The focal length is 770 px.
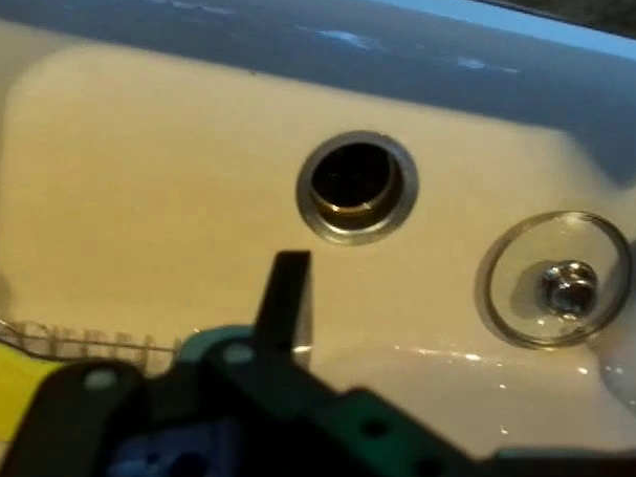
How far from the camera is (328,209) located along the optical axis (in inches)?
28.02

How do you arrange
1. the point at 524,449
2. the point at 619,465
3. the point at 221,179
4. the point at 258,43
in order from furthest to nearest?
the point at 524,449 → the point at 221,179 → the point at 258,43 → the point at 619,465

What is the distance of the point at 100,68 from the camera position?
61.1 cm

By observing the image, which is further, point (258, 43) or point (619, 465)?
point (258, 43)

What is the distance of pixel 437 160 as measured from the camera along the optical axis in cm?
69.2

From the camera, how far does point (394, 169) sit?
699 mm

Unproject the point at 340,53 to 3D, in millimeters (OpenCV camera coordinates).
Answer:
(19, -153, 630)

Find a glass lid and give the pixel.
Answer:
(561,281)

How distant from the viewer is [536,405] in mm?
791

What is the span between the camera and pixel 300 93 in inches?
25.40

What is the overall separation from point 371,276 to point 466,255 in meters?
0.095

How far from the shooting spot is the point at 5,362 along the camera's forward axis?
535mm

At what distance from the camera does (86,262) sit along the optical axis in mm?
691

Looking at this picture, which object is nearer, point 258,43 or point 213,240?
point 258,43

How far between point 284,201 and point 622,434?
40.7 cm

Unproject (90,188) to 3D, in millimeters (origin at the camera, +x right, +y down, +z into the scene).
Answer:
(-190, -43, 659)

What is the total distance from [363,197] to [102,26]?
0.270 metres

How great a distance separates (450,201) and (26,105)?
0.372m
